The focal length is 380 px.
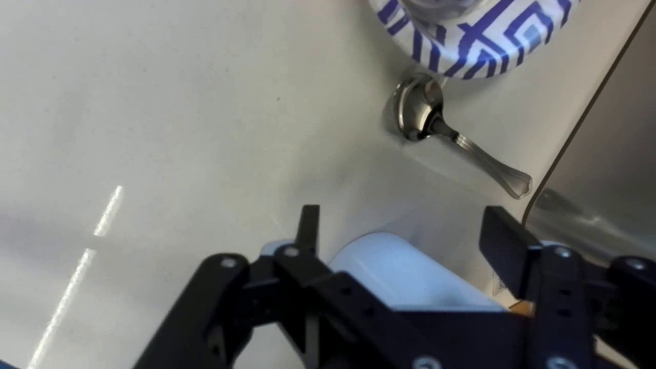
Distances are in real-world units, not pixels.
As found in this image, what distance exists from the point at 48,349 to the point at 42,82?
12.5 cm

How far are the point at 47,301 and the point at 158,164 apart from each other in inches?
3.12

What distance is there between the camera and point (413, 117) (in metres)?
0.215

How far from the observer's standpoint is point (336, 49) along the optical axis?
18.3 centimetres

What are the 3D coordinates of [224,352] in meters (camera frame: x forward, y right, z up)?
(0.092, -0.026, -0.041)

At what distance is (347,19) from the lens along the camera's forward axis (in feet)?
0.591

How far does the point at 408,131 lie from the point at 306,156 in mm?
63

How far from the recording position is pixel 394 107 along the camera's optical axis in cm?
21.1

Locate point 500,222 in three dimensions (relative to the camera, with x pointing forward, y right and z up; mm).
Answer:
(144, 65, -14)

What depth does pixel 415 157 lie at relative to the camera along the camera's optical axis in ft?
0.760

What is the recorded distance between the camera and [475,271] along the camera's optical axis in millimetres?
307

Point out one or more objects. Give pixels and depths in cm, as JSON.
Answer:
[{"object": "silver spoon", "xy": [482, 159], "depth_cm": 25.9}, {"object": "off-white counter", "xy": [178, 128], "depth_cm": 16.5}]

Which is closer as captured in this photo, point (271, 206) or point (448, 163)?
point (271, 206)

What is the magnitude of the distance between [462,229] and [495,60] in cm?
13.6

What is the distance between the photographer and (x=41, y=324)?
0.172 meters

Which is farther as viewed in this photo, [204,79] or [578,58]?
[578,58]

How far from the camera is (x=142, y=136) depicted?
0.160 meters

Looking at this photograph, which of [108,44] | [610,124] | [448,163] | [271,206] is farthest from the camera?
[610,124]
